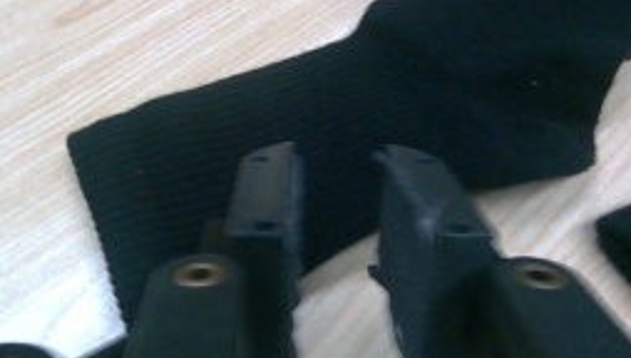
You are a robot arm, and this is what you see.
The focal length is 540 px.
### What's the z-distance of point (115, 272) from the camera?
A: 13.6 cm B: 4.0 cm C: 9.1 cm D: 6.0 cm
A

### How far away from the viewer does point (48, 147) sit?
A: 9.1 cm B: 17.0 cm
B

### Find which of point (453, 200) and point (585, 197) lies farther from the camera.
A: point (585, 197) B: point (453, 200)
A

